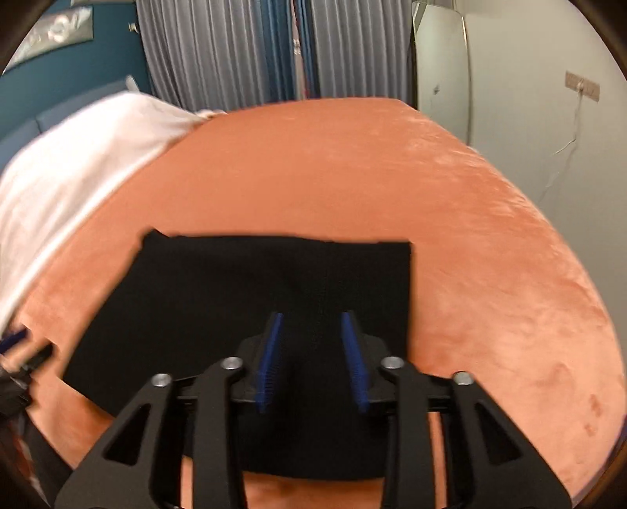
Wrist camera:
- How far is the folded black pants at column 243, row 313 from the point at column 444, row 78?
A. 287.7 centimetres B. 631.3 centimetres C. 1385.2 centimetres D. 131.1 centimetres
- A
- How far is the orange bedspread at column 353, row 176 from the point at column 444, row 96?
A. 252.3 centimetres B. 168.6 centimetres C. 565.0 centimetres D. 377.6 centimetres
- A
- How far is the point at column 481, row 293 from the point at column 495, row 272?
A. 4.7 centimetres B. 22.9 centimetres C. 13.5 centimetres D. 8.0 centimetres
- A
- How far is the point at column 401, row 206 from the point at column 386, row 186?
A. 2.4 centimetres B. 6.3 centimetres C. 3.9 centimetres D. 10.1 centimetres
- B
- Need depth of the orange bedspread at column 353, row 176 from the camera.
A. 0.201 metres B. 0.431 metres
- B
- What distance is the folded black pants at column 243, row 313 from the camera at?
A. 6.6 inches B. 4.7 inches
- A
